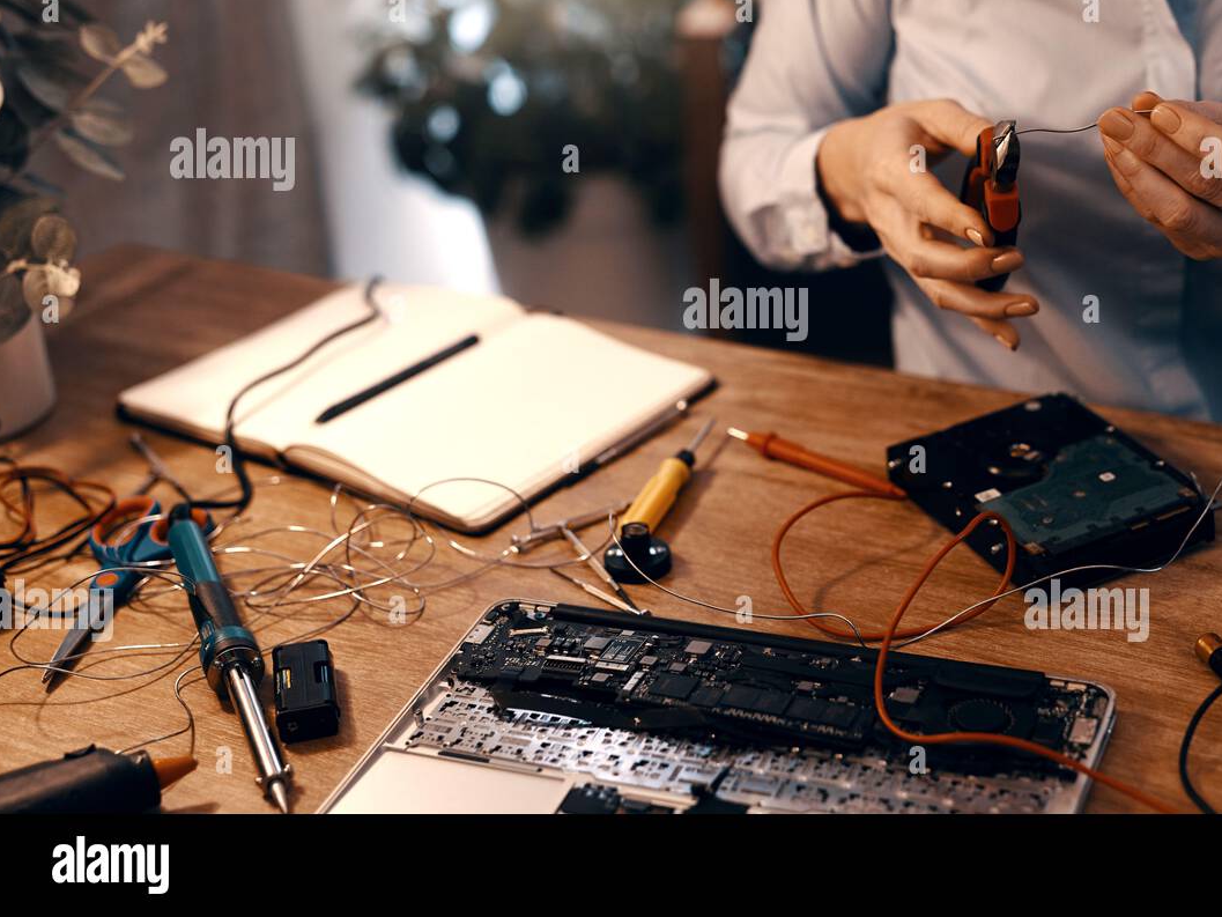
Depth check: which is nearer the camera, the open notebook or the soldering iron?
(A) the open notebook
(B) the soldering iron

B

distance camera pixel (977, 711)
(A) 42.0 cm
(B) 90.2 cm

B

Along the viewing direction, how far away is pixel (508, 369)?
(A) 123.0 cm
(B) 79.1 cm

A

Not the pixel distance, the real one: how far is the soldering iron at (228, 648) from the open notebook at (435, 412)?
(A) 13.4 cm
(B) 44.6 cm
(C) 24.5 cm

C

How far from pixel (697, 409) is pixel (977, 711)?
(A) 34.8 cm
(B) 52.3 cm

A

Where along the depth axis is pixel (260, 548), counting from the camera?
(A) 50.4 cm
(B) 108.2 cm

B

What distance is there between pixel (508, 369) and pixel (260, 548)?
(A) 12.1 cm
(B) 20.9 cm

B

